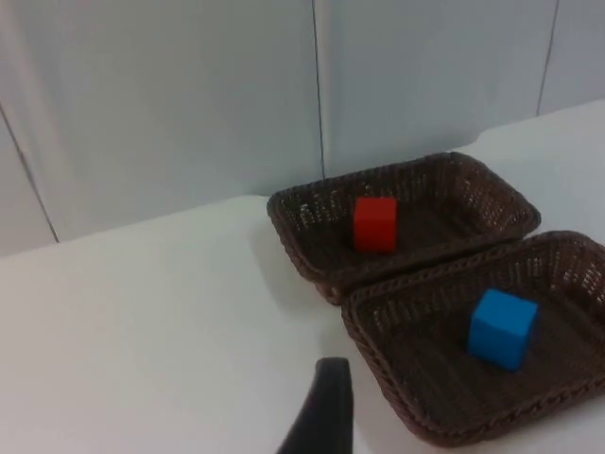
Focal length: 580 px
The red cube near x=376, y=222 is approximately 2.1in in width.
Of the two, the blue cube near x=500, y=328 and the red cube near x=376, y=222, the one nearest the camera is the blue cube.
